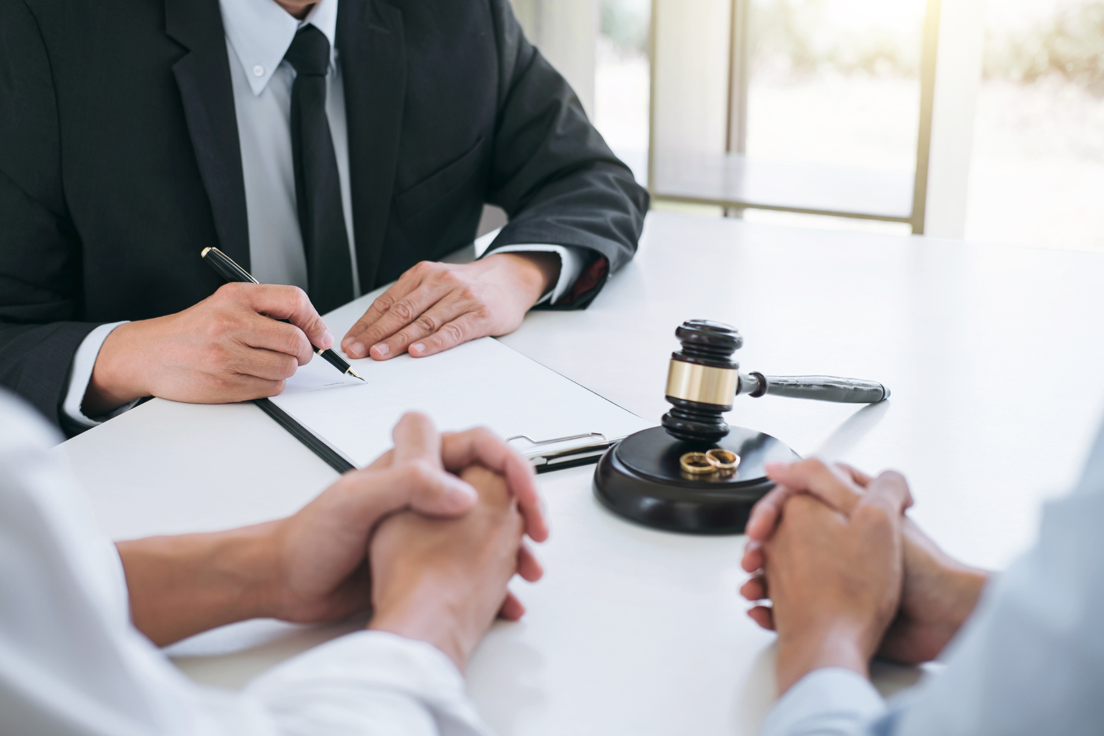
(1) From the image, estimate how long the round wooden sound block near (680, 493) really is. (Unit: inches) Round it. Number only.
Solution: 4
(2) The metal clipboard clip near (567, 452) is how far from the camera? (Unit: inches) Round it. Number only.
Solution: 29
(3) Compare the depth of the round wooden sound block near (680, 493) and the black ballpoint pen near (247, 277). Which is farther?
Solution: black ballpoint pen
